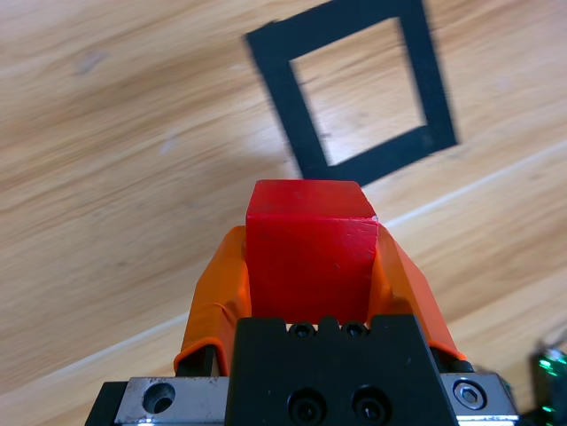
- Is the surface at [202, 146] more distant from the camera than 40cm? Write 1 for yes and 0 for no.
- 0
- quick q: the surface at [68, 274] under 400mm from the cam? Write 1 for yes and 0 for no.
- 1
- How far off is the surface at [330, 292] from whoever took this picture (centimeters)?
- Close to 11.7cm.
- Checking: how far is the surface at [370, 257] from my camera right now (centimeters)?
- Its depth is about 11.2cm.
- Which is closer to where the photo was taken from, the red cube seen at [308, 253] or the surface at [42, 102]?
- The red cube seen at [308, 253], by the look of it.
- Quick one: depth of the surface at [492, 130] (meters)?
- Maybe 0.217m.
